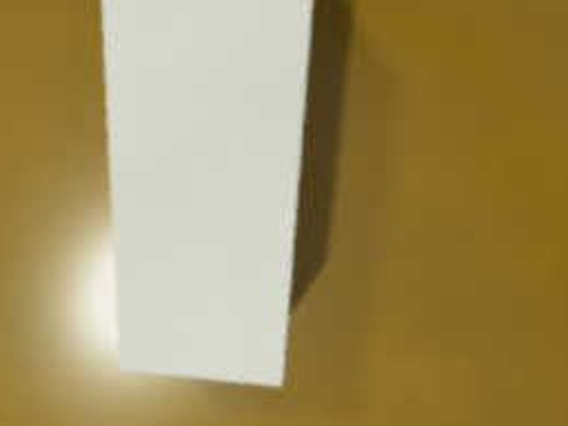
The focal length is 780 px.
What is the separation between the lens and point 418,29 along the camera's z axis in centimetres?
15.3

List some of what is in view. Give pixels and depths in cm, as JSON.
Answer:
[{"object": "block", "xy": [205, 158], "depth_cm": 13.8}]

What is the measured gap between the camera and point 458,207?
6.58 inches

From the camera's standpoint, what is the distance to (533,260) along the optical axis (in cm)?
17.1

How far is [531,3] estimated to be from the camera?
150mm

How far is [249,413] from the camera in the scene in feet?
0.634
